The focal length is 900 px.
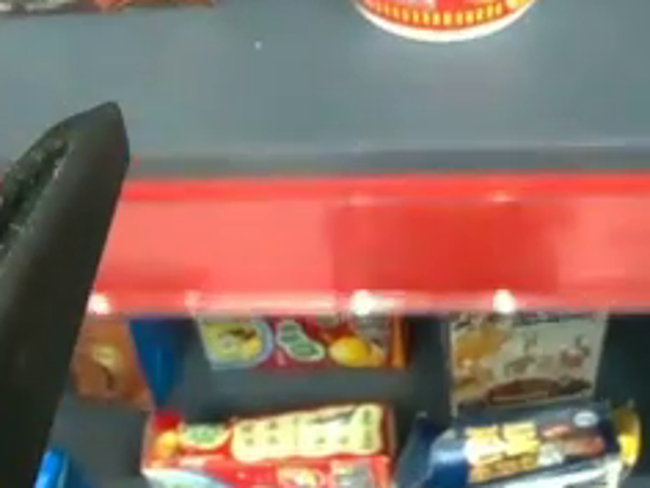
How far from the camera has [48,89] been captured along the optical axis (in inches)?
11.21

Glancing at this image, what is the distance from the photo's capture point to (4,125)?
27.6cm

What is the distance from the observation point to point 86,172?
10.9 cm

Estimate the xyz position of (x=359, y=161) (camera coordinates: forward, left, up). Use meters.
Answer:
(0.254, -0.010, 0.023)

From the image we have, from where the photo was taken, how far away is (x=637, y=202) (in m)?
0.24

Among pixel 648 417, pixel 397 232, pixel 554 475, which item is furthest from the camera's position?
pixel 648 417

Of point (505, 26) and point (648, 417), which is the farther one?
point (648, 417)

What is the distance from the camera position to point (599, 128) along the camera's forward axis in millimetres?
250

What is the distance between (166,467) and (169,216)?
13.35 inches

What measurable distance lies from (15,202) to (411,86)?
0.599 ft

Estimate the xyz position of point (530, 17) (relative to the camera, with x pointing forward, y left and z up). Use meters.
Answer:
(0.287, -0.066, 0.072)

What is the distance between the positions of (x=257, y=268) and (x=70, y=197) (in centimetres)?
15.6

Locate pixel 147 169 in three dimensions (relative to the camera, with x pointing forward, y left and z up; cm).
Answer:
(26.3, 4.9, 2.1)

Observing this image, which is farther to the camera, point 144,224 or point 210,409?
point 210,409

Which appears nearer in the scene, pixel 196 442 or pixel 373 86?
pixel 373 86

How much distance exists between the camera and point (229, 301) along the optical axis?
0.27 metres

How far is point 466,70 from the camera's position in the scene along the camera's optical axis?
0.27 metres

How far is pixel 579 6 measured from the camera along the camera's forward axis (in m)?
0.29

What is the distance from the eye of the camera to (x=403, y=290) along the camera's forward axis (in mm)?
259

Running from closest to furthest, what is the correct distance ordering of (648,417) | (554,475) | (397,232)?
1. (397,232)
2. (554,475)
3. (648,417)

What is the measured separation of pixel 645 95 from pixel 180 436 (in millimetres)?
388

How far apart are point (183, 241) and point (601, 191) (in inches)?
4.50

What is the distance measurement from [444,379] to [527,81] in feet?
1.28
